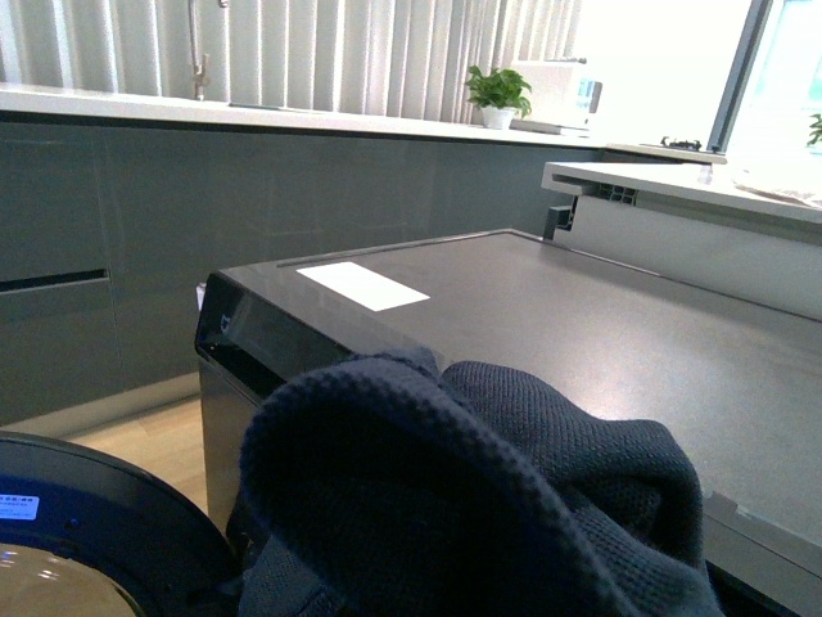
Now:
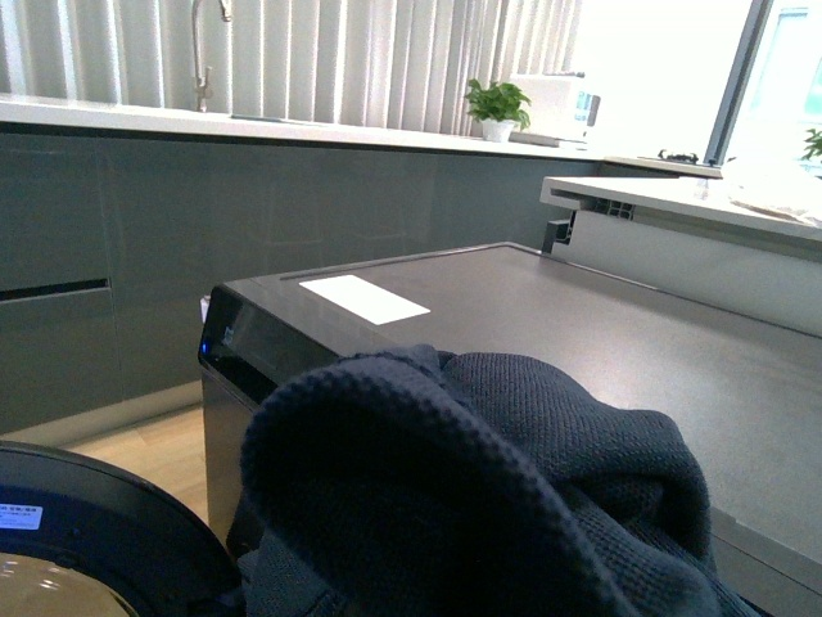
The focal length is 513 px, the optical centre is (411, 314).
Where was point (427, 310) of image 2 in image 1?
[426, 296]
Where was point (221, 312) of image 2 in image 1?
[218, 300]
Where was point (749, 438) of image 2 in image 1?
[755, 425]
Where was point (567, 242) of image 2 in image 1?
[568, 228]
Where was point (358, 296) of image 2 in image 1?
[358, 283]
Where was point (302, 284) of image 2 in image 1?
[300, 271]
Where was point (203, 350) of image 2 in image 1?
[199, 338]
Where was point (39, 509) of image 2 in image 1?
[35, 499]
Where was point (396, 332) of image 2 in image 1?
[395, 319]
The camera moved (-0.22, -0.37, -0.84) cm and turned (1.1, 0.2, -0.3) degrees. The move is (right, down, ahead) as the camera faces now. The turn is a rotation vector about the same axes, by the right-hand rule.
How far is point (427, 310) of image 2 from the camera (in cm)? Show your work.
Same point in image 1: (426, 296)
Lens distortion: small
With the camera's turn undone = (426, 296) rotated by (-1.1, -0.2, 0.3) degrees = (424, 306)
Disparity in y = 306 - 310 = -4 px, too small to triangulate
Depth by eye ≈ 52.8 cm
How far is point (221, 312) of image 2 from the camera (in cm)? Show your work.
Same point in image 1: (218, 300)
Lens distortion: small
With the camera's turn undone = (218, 300) rotated by (-1.1, -0.2, 0.3) degrees = (216, 309)
Disparity in x = 216 - 221 = -5 px, too small to triangulate
Depth by eye ≈ 49.4 cm
